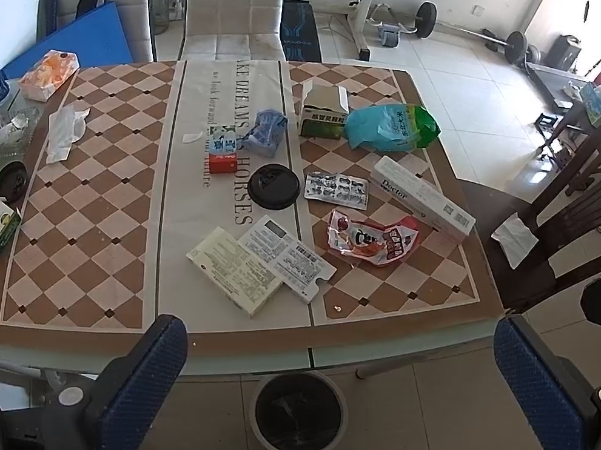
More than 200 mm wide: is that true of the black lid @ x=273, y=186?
no
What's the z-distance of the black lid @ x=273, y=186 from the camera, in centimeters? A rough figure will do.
61 cm
